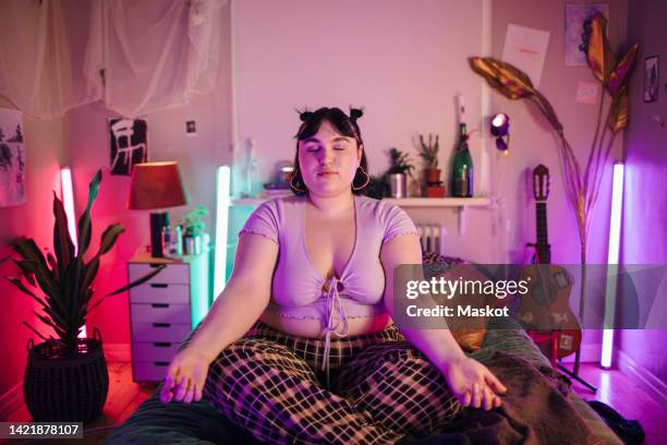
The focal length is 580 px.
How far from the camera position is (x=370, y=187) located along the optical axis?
2.14 m

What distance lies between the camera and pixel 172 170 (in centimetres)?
297

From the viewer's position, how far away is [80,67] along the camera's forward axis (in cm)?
317

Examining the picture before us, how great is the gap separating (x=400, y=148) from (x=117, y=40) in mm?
1620

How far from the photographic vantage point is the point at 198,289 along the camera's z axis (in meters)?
3.06

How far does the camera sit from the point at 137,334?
9.64 ft

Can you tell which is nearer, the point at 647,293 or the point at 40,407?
the point at 40,407

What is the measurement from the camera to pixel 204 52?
10.1 ft

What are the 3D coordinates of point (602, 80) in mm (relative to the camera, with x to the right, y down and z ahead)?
(1430, -757, 3078)

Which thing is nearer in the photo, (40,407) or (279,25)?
(40,407)

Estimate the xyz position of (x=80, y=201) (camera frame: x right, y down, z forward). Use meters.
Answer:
(-1.45, -0.12, 3.31)

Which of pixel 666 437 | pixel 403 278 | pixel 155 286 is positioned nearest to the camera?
pixel 403 278

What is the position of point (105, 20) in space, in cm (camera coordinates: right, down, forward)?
(-118, -105, 300)

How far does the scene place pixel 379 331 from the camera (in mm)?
1748

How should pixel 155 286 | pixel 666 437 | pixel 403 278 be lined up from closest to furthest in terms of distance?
pixel 403 278
pixel 666 437
pixel 155 286

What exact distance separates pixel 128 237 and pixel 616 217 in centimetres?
272

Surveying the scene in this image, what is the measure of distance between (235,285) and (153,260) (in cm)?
149

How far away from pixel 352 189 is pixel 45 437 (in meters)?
1.70

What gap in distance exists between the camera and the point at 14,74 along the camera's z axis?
2.64 meters

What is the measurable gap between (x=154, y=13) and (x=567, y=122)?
7.61 feet

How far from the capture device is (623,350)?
3.20m

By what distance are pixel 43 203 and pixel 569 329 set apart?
2.80m

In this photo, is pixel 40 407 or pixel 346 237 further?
pixel 40 407
